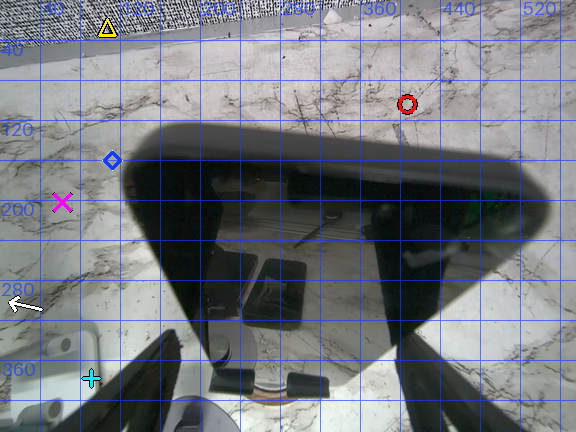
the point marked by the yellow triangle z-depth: 276 millimetres
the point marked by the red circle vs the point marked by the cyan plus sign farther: The point marked by the red circle
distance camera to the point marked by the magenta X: 238 millimetres
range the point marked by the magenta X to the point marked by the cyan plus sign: 155 millimetres
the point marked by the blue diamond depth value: 246 millimetres
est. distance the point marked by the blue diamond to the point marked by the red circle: 314 millimetres
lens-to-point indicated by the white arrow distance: 220 millimetres
